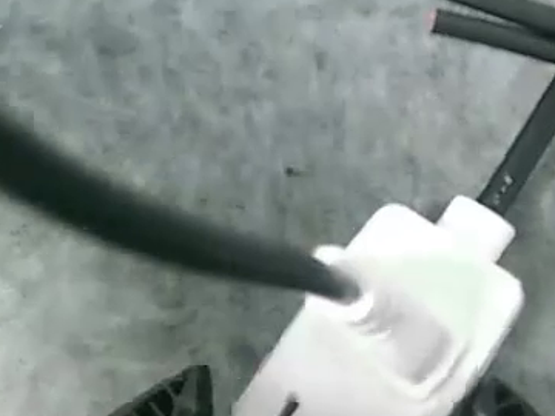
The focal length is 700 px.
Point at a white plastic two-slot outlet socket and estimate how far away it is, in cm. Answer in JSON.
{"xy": [380, 356], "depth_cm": 11.4}
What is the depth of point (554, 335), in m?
0.124
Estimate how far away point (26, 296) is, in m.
0.166
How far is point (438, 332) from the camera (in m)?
0.113
